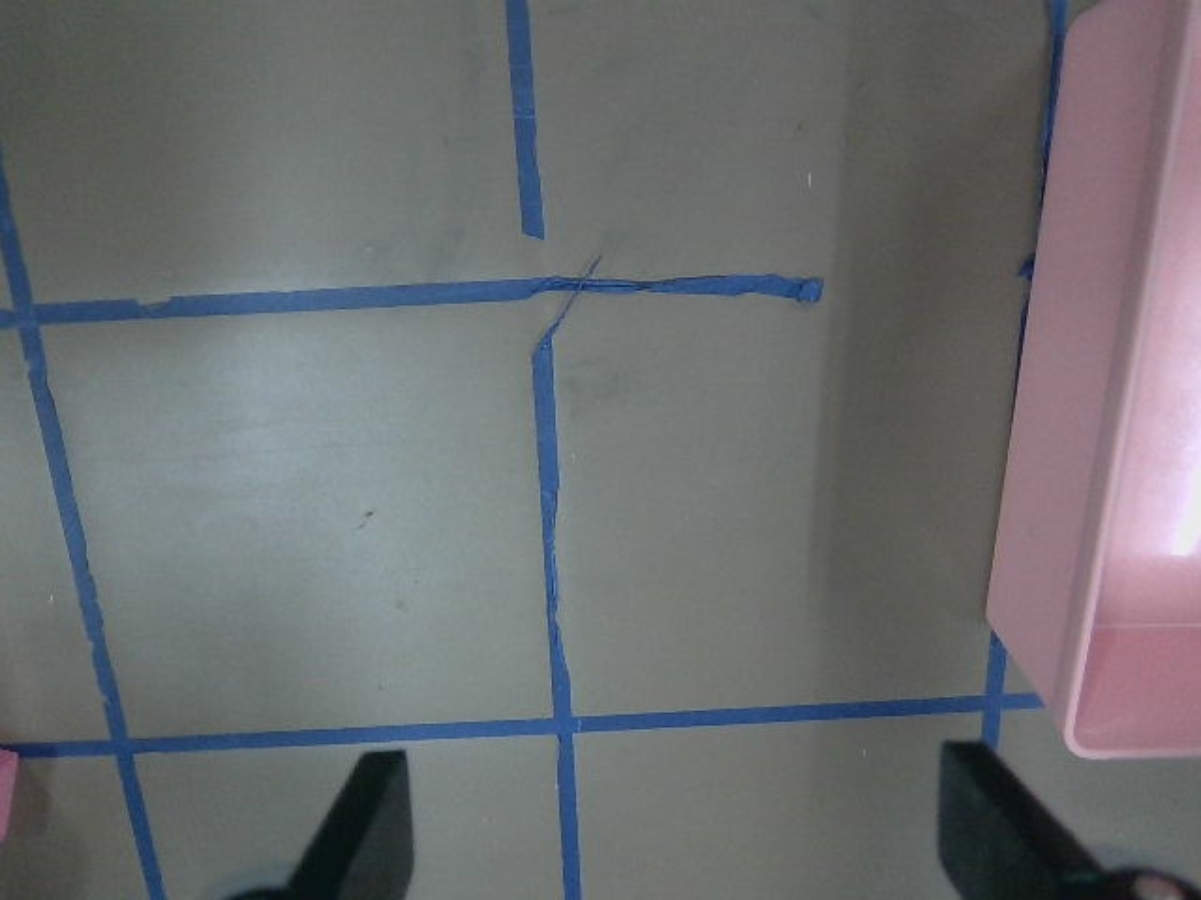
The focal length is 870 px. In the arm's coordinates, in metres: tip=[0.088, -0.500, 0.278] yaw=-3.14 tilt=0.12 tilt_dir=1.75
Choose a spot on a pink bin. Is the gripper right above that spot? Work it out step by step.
Pink bin: pixel (1094, 595)
Where the gripper would land: (619, 446)
Offset right in the picture ≈ 0.188 m
Offset up in the picture ≈ -0.046 m
Picture right, in the arm's axes = (cos(yaw), sin(yaw)) = (cos(-3.14), sin(-3.14)) = (-1.000, -0.002)
Picture up, in the arm's axes = (-sin(yaw), cos(yaw)) = (0.002, -1.000)
Move = offset right × picture right + offset up × picture up = 0.188 × (-1.000, -0.002) + (-0.046) × (0.002, -1.000) = (-0.188, 0.046) m
Target = tip + move = (0.088, -0.500) + (-0.188, 0.046) = (-0.100, -0.454) m
Distance to move = √((-0.188)² + 0.046²) = 0.194 m
Lined up (within 0.02 m)? 0.194 ≥ 0.02, so no
